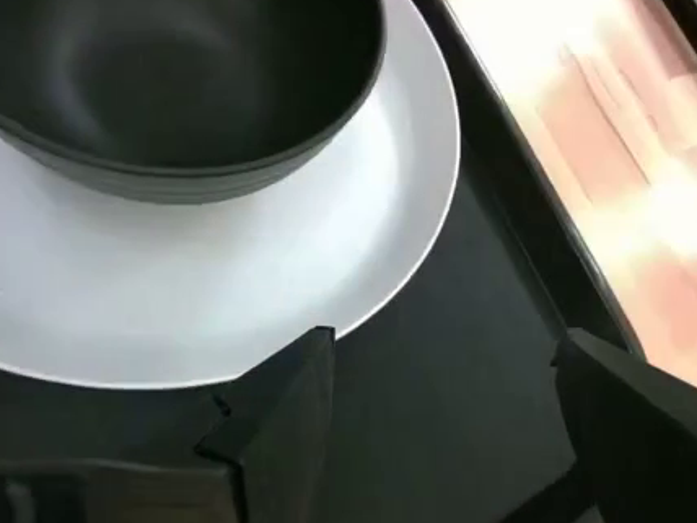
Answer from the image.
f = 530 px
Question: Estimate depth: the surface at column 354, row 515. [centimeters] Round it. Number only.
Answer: 22

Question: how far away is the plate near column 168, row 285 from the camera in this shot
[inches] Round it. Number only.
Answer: 9

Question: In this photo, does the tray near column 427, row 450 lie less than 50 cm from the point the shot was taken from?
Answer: yes

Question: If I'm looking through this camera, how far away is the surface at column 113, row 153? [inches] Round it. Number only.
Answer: 9

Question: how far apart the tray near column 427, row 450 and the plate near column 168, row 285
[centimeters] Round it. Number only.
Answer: 13

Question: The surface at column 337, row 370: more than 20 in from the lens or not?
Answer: no

